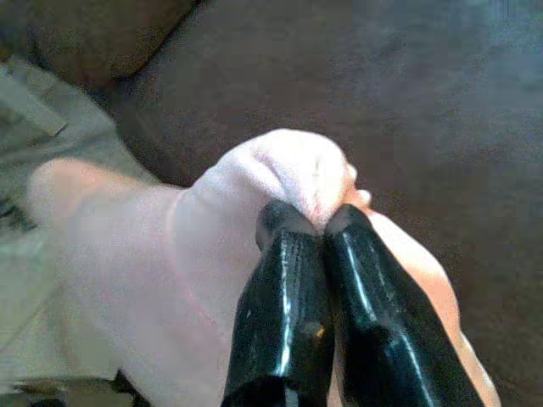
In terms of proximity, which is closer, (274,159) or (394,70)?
(274,159)

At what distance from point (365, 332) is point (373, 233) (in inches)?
0.87

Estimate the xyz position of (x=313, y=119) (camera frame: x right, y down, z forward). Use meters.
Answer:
(0.039, -0.072, 0.299)

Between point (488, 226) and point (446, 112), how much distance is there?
0.322 feet

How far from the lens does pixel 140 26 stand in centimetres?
32.9

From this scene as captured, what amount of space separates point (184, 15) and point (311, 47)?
0.482 ft

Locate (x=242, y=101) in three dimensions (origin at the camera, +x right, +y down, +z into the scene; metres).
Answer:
(-0.025, -0.094, 0.319)

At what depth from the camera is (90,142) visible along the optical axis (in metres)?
0.87

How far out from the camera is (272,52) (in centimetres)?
31.8

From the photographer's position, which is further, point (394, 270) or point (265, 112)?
point (265, 112)

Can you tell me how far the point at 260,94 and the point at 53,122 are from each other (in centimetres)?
80.2

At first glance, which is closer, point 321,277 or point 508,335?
point 321,277

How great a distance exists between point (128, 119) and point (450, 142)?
0.32 metres

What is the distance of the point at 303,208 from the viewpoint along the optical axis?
0.09 metres

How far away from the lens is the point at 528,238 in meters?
0.26

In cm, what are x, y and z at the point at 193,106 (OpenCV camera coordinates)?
(-7.5, -9.4, 33.5)

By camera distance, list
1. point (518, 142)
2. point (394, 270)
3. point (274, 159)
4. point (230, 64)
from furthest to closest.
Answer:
point (230, 64) → point (518, 142) → point (274, 159) → point (394, 270)

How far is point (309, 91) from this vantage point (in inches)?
11.91

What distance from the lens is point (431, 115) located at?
279 mm

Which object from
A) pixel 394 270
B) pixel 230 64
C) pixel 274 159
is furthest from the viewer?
pixel 230 64

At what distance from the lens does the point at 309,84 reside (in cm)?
30.4

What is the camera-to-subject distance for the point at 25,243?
0.81 m

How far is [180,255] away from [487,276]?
0.809 ft
